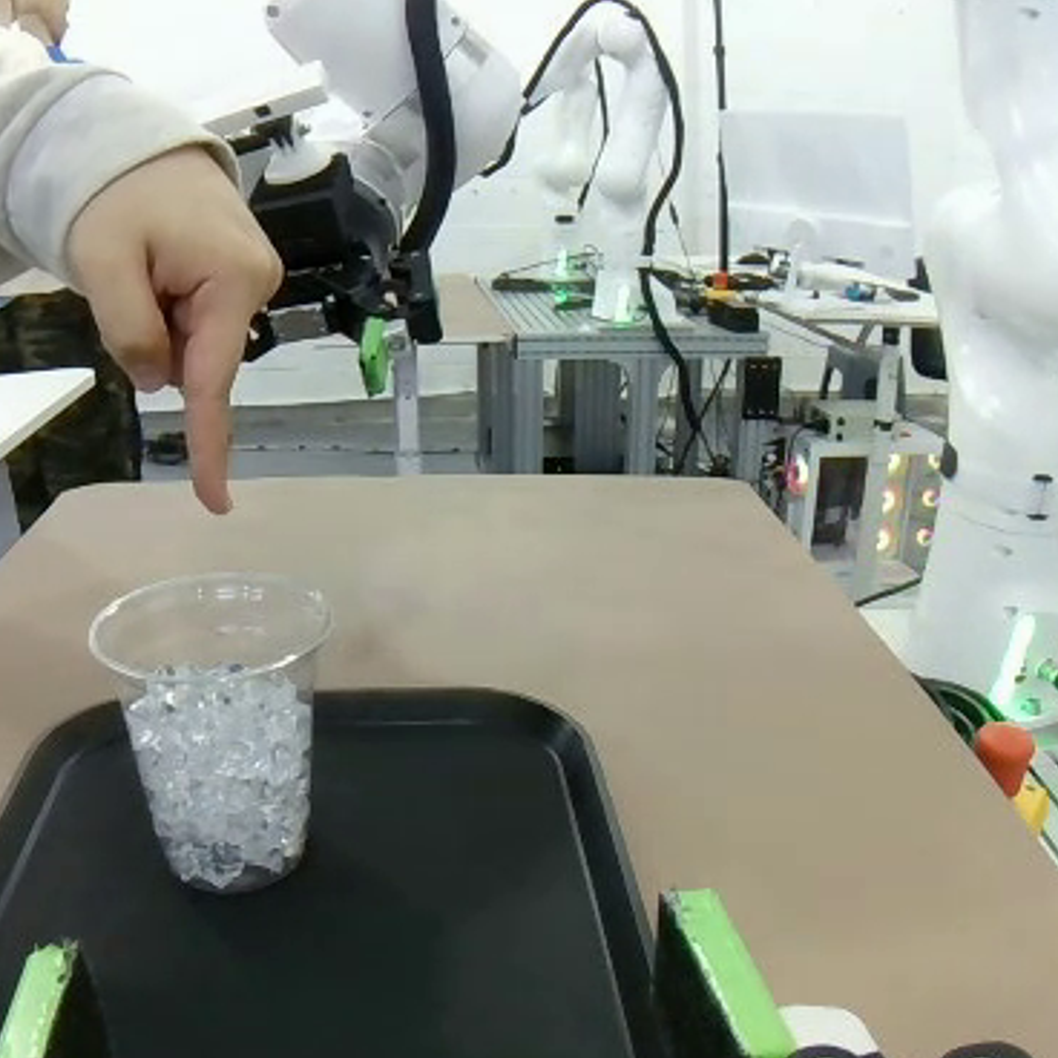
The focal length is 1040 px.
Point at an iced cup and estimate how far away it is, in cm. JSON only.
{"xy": [222, 697], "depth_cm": 36.6}
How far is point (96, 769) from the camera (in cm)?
48.4
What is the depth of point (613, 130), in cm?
229.4
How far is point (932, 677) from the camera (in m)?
0.751
